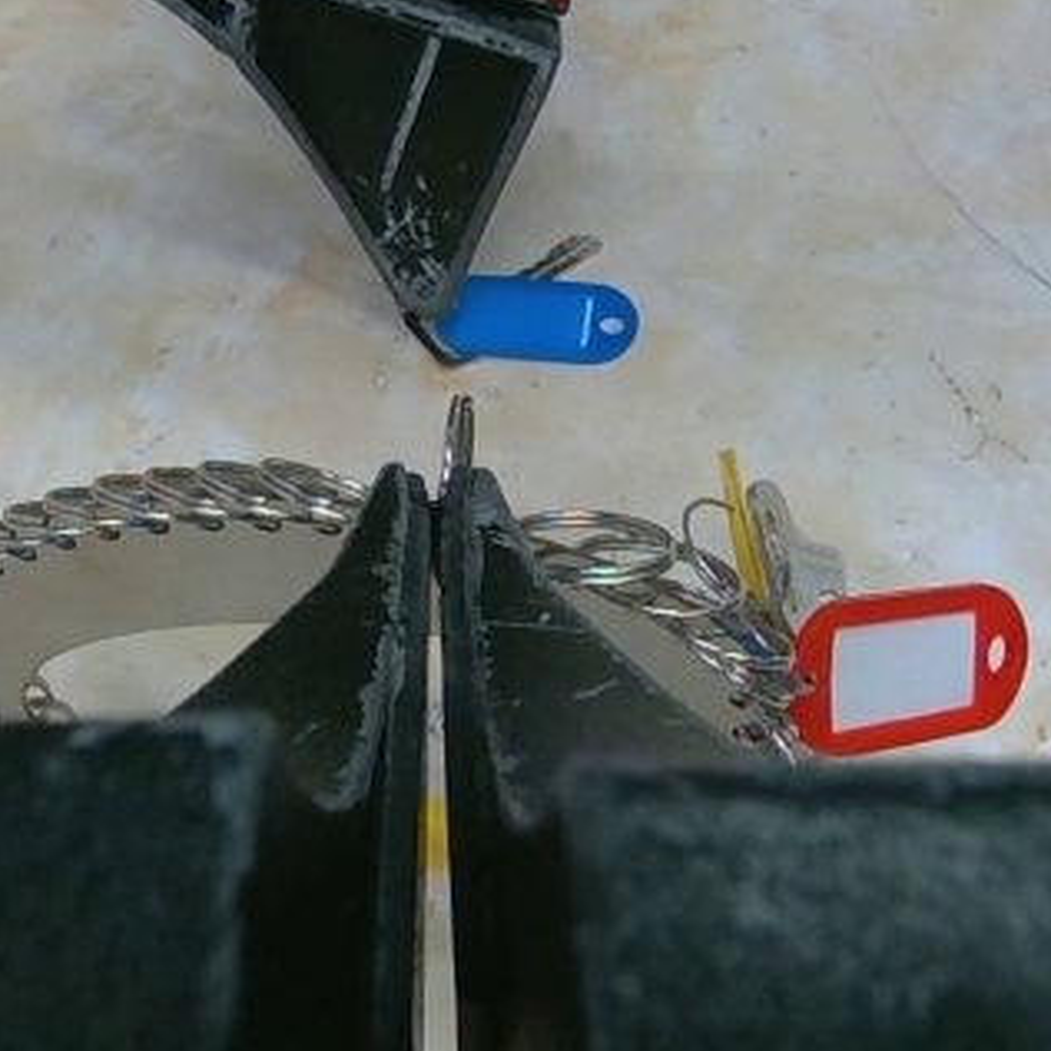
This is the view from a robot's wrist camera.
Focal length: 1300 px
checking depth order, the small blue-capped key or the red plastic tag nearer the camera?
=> red plastic tag
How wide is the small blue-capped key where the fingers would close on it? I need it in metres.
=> 0.019
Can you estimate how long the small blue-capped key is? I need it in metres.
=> 0.044
